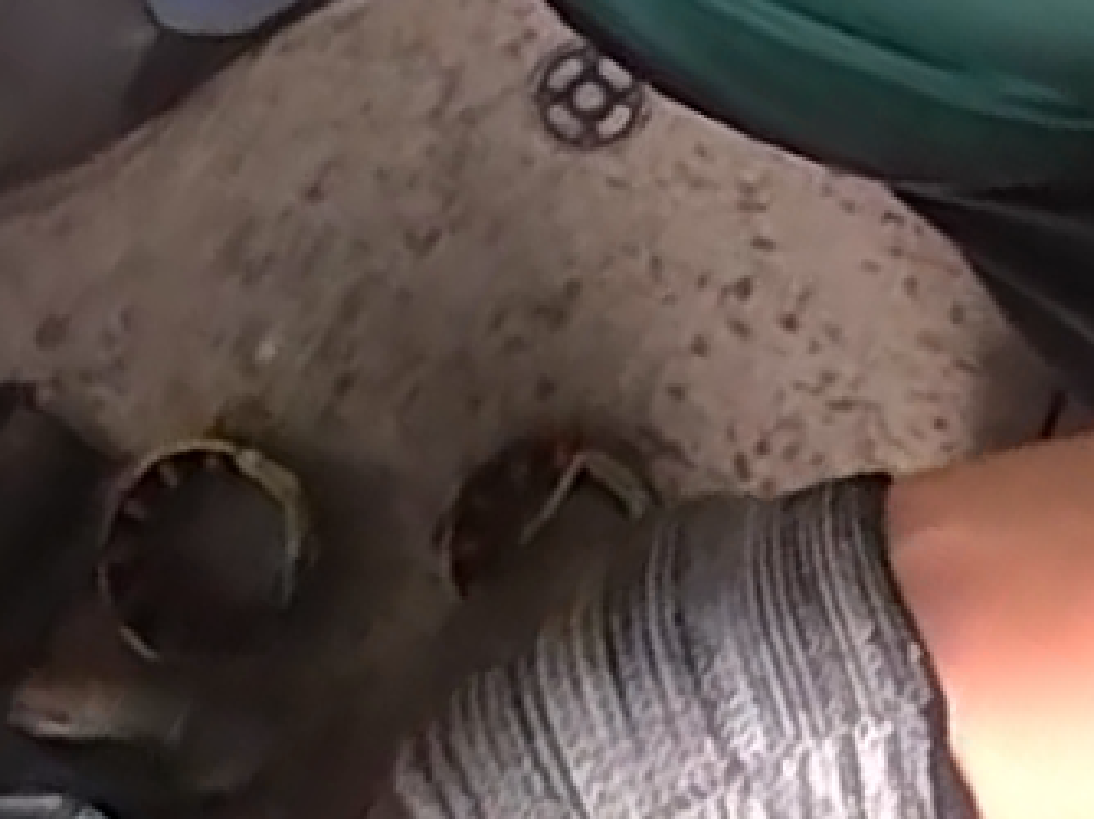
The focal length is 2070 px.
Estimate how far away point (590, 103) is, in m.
0.87
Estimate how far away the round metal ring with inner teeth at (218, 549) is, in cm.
78.7
